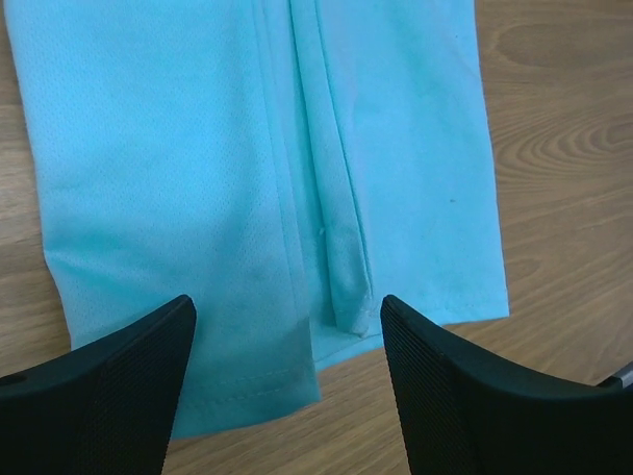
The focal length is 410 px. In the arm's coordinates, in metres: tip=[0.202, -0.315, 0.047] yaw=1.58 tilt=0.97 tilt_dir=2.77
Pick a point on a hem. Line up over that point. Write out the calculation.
Hem: at (248, 400)
Spot straight below the gripper: (263, 300)
Error right in the picture ≈ -0.006 m
Error up in the picture ≈ -0.040 m
Picture right, in the arm's axes = (cos(yaw), sin(yaw)) = (cos(1.58), sin(1.58)) = (-0.009, 1.000)
Picture up, in the arm's axes = (-sin(yaw), cos(yaw)) = (-1.000, -0.009)
Move = error right * picture right + error up * picture up = -0.006 * (-0.009, 1.000) + (-0.040) * (-1.000, -0.009) = (0.040, -0.006) m
New position = tip + move = (0.202, -0.315) + (0.040, -0.006) = (0.242, -0.321) m
Length of the move = sqrt(0.040^2 + (-0.006)^2) = 0.040 m
Lined up already (within 0.02 m)? 0.040 >= 0.02, so no
